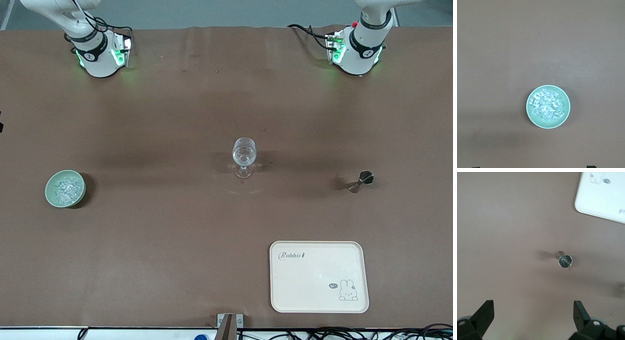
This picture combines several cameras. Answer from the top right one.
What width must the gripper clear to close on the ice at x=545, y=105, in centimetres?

10 centimetres

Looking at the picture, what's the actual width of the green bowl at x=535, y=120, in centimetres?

14 centimetres

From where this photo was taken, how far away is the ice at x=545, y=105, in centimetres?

57 centimetres

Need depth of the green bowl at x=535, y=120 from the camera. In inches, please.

22 inches

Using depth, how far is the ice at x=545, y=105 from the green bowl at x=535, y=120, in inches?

2 inches

